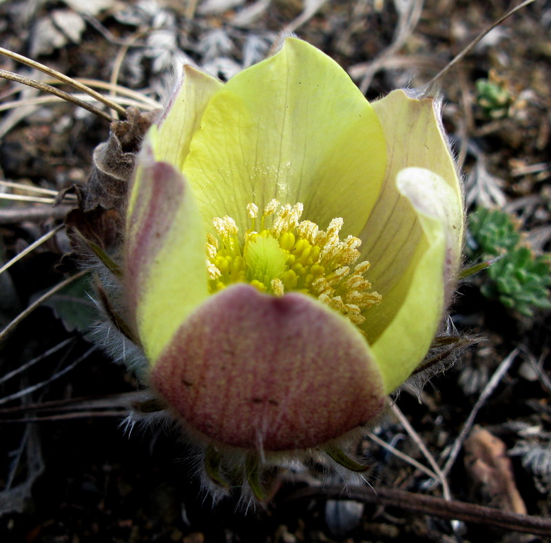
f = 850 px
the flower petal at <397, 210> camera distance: 12 centimeters
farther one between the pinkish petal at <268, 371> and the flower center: the flower center
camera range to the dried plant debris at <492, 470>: 13 centimeters
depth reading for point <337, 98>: 11 centimeters
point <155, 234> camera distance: 9 centimeters
